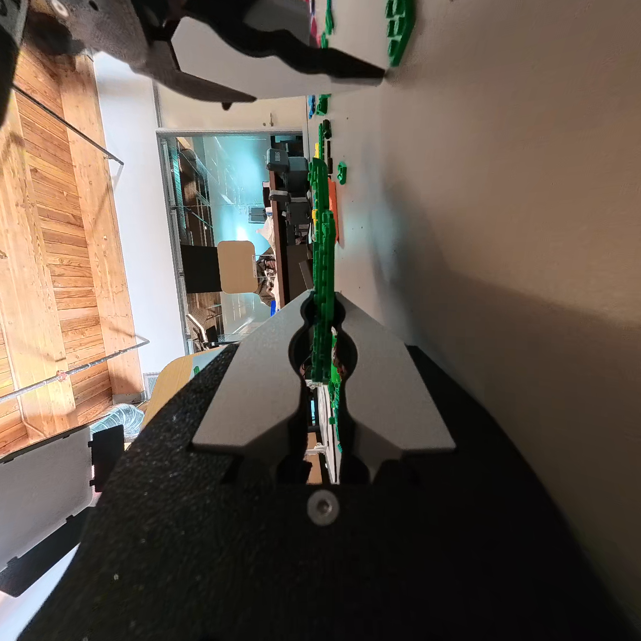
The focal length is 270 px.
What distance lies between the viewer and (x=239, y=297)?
400.9 centimetres

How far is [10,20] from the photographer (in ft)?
0.362

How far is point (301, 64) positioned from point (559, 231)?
0.135 metres

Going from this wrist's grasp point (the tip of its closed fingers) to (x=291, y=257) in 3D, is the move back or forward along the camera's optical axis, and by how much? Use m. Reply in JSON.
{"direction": "forward", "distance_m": 0.533}

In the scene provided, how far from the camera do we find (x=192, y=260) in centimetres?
162.3

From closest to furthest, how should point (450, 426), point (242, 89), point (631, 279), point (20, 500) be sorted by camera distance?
point (631, 279) → point (450, 426) → point (242, 89) → point (20, 500)

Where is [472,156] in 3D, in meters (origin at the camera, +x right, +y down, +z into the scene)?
(0.041, -0.044, 0.072)

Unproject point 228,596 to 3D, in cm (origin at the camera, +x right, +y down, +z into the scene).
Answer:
(-1.4, 4.1, 4.0)

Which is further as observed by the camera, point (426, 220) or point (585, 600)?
point (426, 220)

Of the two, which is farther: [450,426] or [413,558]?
[450,426]

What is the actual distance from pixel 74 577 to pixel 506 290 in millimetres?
100

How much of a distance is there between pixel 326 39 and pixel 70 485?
99.8cm

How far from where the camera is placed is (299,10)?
140mm

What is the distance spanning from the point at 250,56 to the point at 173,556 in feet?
0.587

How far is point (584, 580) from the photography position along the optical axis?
0.045 metres

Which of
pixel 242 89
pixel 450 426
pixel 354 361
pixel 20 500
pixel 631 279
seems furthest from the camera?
pixel 20 500

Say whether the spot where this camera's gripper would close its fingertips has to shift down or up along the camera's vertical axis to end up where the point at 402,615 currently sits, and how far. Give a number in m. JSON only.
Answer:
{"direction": "down", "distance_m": 0.057}

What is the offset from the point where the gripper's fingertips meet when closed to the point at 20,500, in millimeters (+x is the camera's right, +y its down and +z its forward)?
(-608, 380, 392)

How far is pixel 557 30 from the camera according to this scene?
0.048m

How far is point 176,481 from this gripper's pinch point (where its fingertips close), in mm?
112

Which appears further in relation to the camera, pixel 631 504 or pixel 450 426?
pixel 450 426

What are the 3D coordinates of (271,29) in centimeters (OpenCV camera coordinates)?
(-2.4, -14.3, 13.3)

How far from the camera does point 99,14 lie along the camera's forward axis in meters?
0.121

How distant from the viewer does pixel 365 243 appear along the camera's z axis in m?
0.184

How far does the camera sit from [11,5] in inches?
4.37

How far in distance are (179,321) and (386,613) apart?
439.1cm

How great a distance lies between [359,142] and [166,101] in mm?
4879
